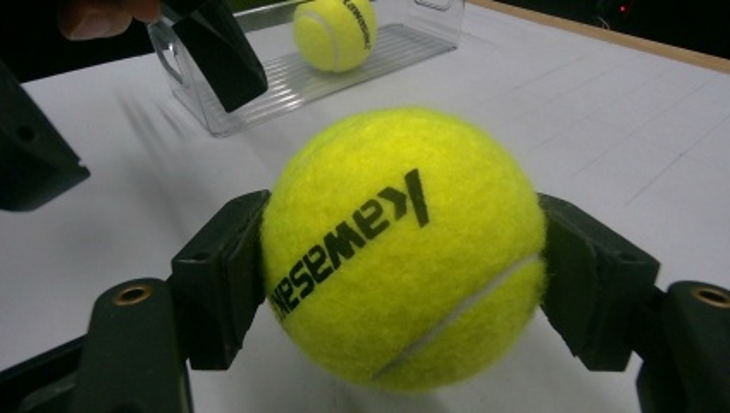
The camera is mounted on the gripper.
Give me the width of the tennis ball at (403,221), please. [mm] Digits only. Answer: 60
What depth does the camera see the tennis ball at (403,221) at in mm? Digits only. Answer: 69
